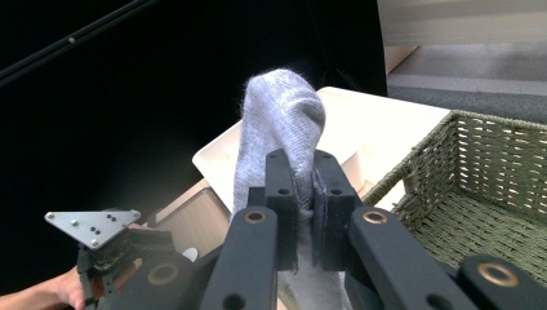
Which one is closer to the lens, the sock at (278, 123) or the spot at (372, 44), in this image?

the sock at (278, 123)

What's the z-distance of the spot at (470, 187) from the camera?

about 13.4 in

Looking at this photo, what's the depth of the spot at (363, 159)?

about 18.5 in

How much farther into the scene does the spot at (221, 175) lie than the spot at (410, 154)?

about 10.7 in

